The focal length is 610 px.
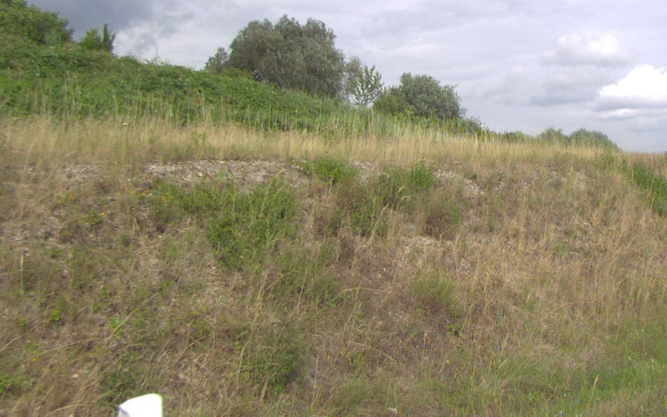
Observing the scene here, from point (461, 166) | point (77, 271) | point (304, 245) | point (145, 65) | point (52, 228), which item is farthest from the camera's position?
point (145, 65)

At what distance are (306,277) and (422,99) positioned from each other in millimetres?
68889

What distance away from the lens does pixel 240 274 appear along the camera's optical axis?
618cm

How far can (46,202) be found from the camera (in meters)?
6.29

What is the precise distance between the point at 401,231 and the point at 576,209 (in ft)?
15.0

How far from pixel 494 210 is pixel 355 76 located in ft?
208

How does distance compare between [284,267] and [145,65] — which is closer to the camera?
[284,267]

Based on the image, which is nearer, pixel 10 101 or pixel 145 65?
pixel 10 101

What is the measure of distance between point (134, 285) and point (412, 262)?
10.5ft

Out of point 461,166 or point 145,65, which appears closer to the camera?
point 461,166

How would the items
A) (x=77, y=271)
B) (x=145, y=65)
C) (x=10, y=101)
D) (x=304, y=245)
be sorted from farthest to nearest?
(x=145, y=65) > (x=10, y=101) > (x=304, y=245) > (x=77, y=271)

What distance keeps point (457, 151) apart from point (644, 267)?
4.71m

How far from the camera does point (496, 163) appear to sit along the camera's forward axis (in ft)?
38.1

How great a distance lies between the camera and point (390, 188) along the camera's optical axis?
8.51 m

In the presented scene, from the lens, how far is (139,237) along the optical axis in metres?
6.24

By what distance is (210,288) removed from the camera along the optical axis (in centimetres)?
595

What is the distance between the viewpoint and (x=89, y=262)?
5724mm

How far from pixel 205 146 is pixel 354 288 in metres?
3.42

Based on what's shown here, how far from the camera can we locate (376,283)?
22.0ft

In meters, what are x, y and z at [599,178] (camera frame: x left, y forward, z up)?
(-6.12, 13.29, 0.66)

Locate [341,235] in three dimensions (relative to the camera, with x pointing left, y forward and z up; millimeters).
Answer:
(-103, 7033, -298)

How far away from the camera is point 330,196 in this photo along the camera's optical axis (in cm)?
778

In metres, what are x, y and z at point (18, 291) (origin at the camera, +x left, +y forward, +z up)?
(2.47, 5.21, -0.62)
